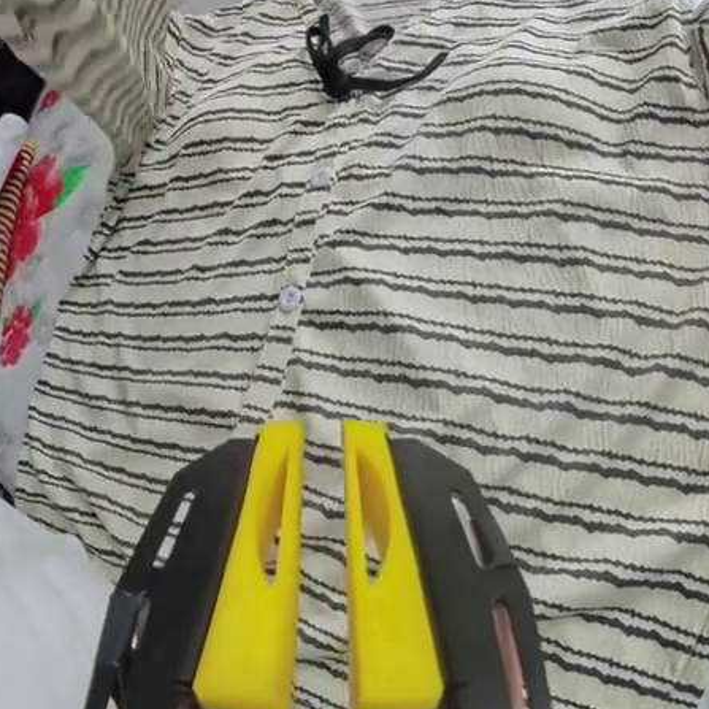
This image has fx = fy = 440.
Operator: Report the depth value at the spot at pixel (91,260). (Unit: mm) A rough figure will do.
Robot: Around 462 mm.
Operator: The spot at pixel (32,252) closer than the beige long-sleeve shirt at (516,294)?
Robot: nope
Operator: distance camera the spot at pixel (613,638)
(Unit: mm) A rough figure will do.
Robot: 210 mm or so.
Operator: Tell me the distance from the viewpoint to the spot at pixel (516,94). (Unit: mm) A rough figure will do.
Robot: That's 311 mm.
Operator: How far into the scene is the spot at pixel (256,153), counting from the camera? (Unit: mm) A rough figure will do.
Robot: The camera is 399 mm from the spot at pixel (256,153).
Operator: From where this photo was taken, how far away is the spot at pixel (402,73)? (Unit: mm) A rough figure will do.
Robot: About 375 mm.
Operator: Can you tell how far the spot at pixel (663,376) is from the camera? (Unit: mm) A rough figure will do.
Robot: Looks like 247 mm.
